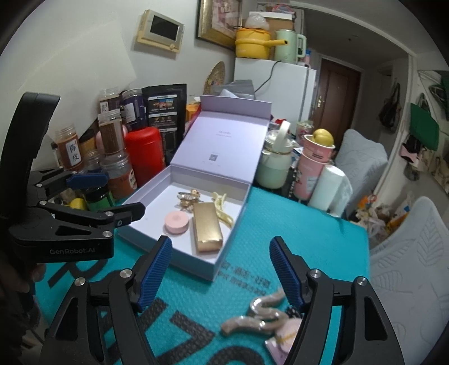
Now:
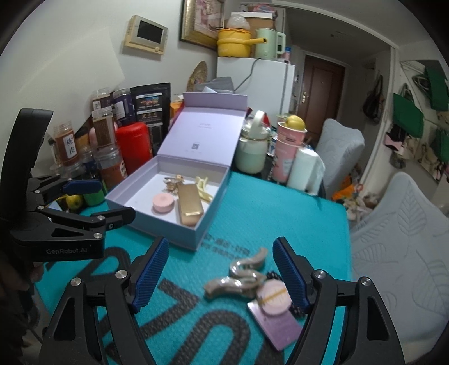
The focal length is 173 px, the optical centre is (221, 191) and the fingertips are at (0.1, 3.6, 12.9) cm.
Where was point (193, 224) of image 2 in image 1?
[209, 250]
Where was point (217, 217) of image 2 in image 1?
[236, 241]
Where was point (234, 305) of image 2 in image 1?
[251, 341]
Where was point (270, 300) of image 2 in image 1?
[289, 339]
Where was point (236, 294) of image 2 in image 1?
[253, 330]
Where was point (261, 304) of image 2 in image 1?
[279, 343]
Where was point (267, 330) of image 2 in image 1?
out of view
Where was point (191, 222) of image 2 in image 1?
[207, 247]
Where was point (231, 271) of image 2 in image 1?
[251, 308]
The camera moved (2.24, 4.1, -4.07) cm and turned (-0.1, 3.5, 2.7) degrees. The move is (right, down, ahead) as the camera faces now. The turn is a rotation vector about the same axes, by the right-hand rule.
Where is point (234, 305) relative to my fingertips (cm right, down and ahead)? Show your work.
In image 1: (251, 341)
Lens distortion: too large to triangulate
Depth ≈ 22.1 cm
Right of the camera ≈ 2.1 cm
Down from the camera ≈ 17.2 cm
From the fingertips = (right, down, depth) - fingertips = (2.1, 17.2, 22.1) - (0.1, 3.6, 12.9) = (2.0, 13.6, 9.2) cm
Between the fingers? no
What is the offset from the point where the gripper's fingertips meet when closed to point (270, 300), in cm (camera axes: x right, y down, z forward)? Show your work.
In image 1: (289, 339)
Lens distortion: too large to triangulate
Depth ≈ 20.3 cm
Right of the camera ≈ 6.9 cm
Down from the camera ≈ 15.4 cm
From the fingertips = (right, down, depth) - fingertips = (6.9, 15.4, 20.3) - (0.1, 3.6, 12.9) = (6.8, 11.8, 7.4) cm
Between the fingers? no
